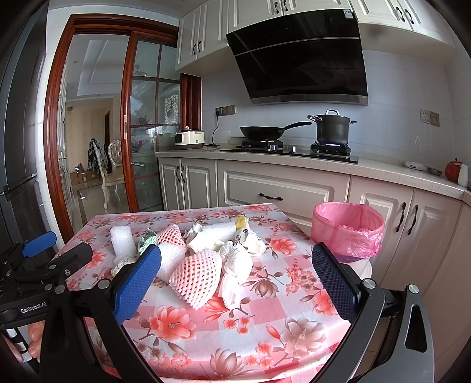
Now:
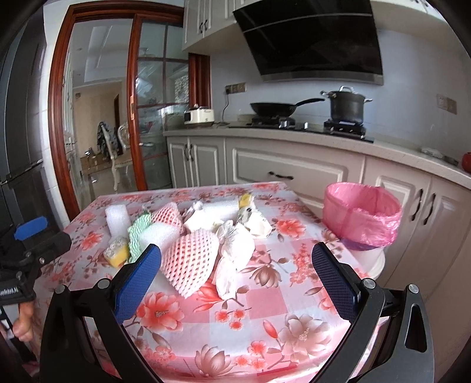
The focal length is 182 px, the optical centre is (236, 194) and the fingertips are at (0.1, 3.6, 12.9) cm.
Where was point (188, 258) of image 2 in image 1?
[198, 274]
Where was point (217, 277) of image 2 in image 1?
[223, 291]
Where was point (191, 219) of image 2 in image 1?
[194, 240]
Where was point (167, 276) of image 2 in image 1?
[179, 291]
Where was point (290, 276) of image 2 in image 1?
[286, 287]
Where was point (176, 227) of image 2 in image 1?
[182, 248]
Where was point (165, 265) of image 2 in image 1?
[176, 281]
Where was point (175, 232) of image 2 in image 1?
[182, 252]
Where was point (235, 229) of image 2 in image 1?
[236, 248]
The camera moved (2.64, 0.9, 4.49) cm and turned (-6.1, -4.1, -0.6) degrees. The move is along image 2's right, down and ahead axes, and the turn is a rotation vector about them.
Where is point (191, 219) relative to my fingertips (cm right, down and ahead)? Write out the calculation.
Match in image 1: (194, 240)
Lens distortion: small
Without the rotation = (194, 240) rotated by (6.1, 4.1, 0.6) degrees = (208, 219)
Disparity in x = 208 - 191 = 17 px
Pixels from centre = 208 - 236 = -28 px
Depth = (focal length * move right - pixels from centre * move ahead) / disparity = (182 * 2.64 - (-28) * 4.49) / 17 = (480.48 - (-125.72)) / 17 = 606.2 / 17 = 35.7 cm
Right of the camera: about -9.0 cm
Down from the camera: about 4.9 cm
From the fingertips = (right, down, depth) - fingertips = (-9.0, 4.9, 35.7) - (0.1, 3.6, 12.9) = (-9.1, 1.3, 22.8) cm
If I closed now, would that point be between the fingertips? no
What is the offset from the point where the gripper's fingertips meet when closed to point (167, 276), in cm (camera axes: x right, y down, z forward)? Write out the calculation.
Match in image 1: (179, 291)
Lens distortion: large, but it mostly cancels out here
Without the rotation = (179, 291) rotated by (6.1, 4.1, 0.6) degrees = (195, 265)
Disparity in x = 195 - 167 = 28 px
Pixels from centre = 195 - 236 = -41 px
Depth = (focal length * move right - pixels from centre * move ahead) / disparity = (182 * 2.64 - (-41) * 4.49) / 28 = (480.48 - (-184.09)) / 28 = 664.57 / 28 = 23.7 cm
Right of the camera: about -10.3 cm
Down from the camera: about 12.2 cm
From the fingertips = (right, down, depth) - fingertips = (-10.3, 12.2, 23.7) - (0.1, 3.6, 12.9) = (-10.4, 8.6, 10.8) cm
If I closed now, would that point be between the fingertips? no
